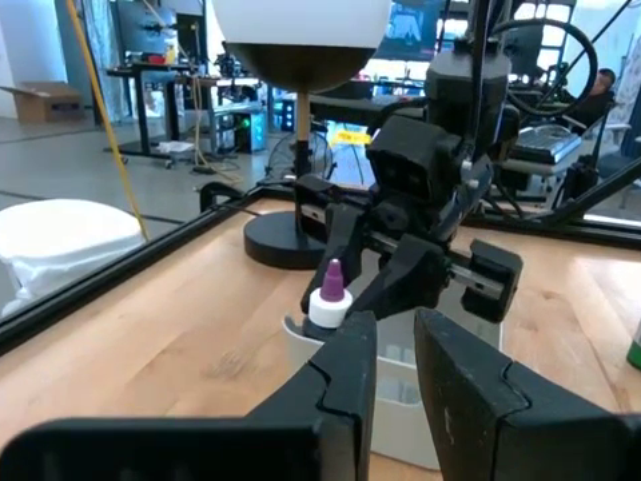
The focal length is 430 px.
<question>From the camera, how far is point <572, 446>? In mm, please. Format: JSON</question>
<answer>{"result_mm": 41}</answer>
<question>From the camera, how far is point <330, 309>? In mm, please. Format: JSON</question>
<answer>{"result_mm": 260}</answer>
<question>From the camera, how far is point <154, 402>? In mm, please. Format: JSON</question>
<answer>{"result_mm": 322}</answer>
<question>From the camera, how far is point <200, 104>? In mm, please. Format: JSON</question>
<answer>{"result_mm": 4539}</answer>
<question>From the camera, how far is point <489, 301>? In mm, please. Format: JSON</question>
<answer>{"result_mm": 288}</answer>
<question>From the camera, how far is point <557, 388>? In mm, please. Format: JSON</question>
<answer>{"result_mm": 63}</answer>
